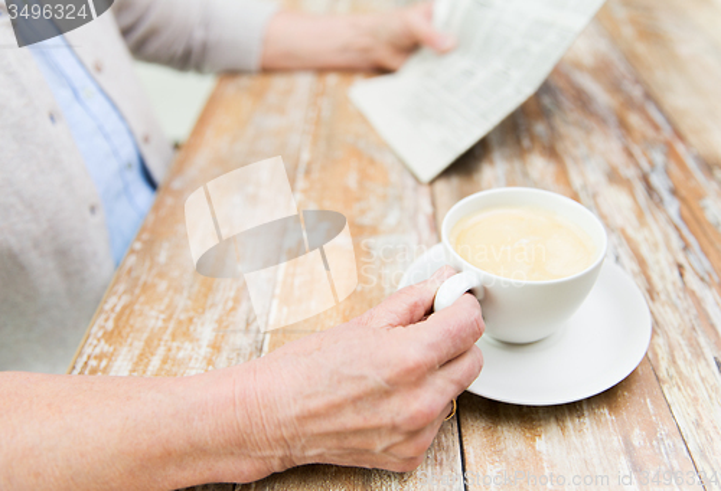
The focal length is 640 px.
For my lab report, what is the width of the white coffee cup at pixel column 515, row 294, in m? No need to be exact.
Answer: roughly 0.09 meters
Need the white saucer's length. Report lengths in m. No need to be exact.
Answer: roughly 0.15 meters
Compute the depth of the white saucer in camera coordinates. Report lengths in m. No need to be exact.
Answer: roughly 0.37 meters
